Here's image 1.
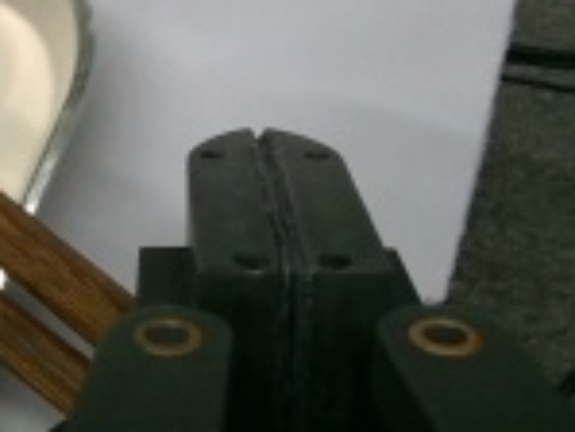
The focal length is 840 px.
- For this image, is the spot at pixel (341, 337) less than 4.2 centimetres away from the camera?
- No.
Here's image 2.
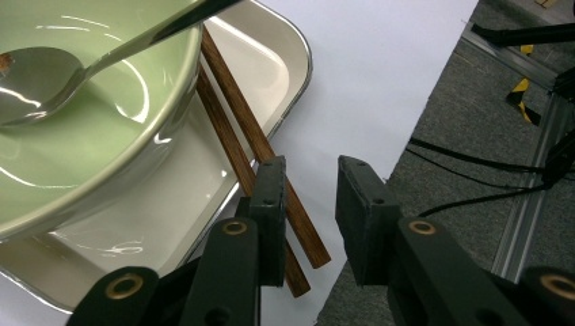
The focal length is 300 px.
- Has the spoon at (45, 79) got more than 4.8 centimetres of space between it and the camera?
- Yes.
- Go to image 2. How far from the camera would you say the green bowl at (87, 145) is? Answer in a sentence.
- The camera is separated from the green bowl at (87, 145) by 12.0 centimetres.
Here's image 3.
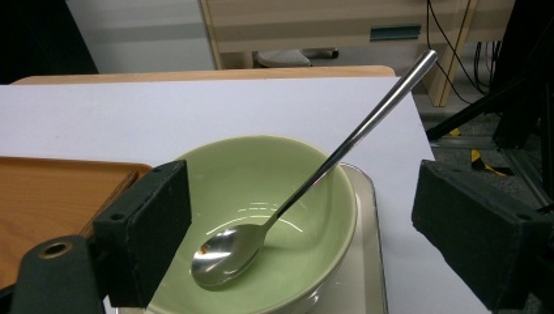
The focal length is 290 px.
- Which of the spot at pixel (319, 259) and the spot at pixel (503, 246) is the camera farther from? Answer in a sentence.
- Checking the spot at pixel (319, 259) against the spot at pixel (503, 246), the farther from the camera turns out to be the spot at pixel (319, 259).
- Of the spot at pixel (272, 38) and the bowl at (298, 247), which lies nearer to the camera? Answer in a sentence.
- Between the bowl at (298, 247) and the spot at pixel (272, 38), the nearer to the camera turns out to be the bowl at (298, 247).
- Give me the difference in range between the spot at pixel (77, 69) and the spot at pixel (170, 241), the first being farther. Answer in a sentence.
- Taking the spot at pixel (170, 241) as the reference, the spot at pixel (77, 69) is farther away by 128.4 centimetres.
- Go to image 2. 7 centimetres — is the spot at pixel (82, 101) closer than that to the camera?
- No.
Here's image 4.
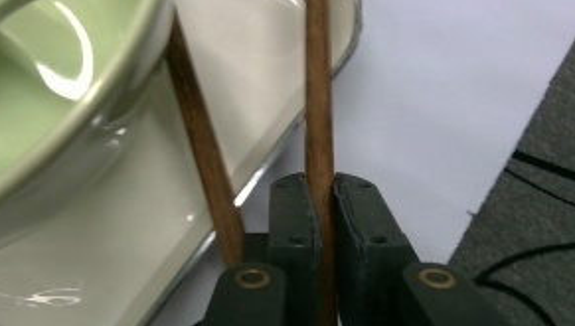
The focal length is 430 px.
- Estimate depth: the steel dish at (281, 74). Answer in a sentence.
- Seen from the camera, the steel dish at (281, 74) lies at a depth of 13.5 centimetres.
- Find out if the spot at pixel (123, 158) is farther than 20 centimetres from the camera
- No.
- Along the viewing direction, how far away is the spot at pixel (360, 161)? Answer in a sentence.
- Measured from the camera, the spot at pixel (360, 161) is 13.1 centimetres away.
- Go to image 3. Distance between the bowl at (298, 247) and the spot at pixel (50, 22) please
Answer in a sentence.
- The bowl at (298, 247) and the spot at pixel (50, 22) sit about 157.6 centimetres from each other.
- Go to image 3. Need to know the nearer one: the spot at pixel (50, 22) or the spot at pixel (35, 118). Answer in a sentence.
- Weighing the spot at pixel (50, 22) against the spot at pixel (35, 118) for camera distance, the nearer is the spot at pixel (35, 118).
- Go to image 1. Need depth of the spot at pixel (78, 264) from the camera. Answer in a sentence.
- The spot at pixel (78, 264) lies at roughly 9.4 centimetres from the camera.
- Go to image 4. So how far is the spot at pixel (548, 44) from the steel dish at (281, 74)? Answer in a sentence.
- Between the spot at pixel (548, 44) and the steel dish at (281, 74), the distance is 9.6 centimetres.
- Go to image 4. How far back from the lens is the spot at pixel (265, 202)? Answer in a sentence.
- The estimated depth of the spot at pixel (265, 202) from the camera is 11.9 centimetres.
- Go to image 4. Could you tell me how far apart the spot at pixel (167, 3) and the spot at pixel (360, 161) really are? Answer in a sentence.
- The vector from the spot at pixel (167, 3) to the spot at pixel (360, 161) has a length of 7.9 centimetres.
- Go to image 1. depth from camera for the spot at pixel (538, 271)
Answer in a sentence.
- The spot at pixel (538, 271) sits 78.4 centimetres from the camera.
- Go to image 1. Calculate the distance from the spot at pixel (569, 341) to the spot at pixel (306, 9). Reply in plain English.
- Straight-line distance, the spot at pixel (569, 341) to the spot at pixel (306, 9): 68.3 centimetres.
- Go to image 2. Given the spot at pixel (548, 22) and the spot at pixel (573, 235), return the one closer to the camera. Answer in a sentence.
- Of the two, the spot at pixel (548, 22) and the spot at pixel (573, 235), the one nearest the camera is the spot at pixel (573, 235).
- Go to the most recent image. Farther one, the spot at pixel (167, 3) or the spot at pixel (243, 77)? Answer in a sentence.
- Between the spot at pixel (167, 3) and the spot at pixel (243, 77), the object deeper in the scene is the spot at pixel (243, 77).
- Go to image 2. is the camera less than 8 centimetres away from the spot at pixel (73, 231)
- No.
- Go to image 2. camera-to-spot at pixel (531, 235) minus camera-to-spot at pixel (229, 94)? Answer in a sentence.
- How much farther the spot at pixel (531, 235) is than the spot at pixel (229, 94) from the camera: 72.6 centimetres.
